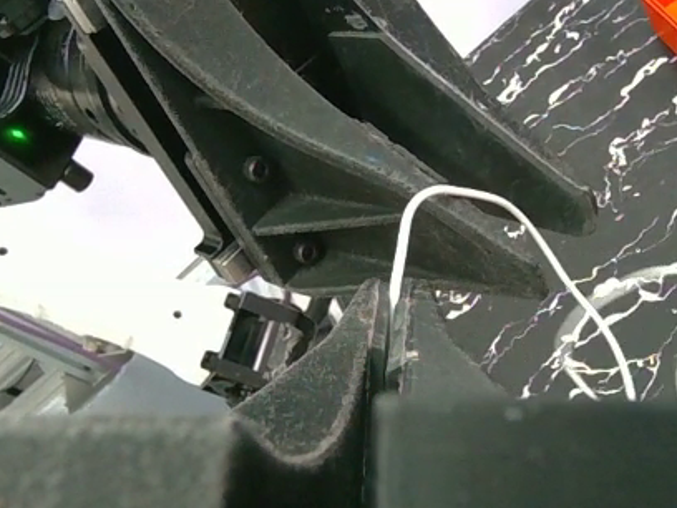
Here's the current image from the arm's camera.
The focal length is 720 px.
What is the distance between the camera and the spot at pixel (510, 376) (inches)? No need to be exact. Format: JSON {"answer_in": 22}
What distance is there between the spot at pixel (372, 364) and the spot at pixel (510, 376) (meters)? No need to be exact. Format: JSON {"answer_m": 0.47}
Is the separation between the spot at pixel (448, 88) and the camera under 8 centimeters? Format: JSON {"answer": false}
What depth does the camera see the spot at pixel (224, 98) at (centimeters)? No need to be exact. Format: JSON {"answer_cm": 17}
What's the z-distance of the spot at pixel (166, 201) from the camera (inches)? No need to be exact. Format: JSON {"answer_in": 33}
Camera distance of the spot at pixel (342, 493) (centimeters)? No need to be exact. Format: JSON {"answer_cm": 7}
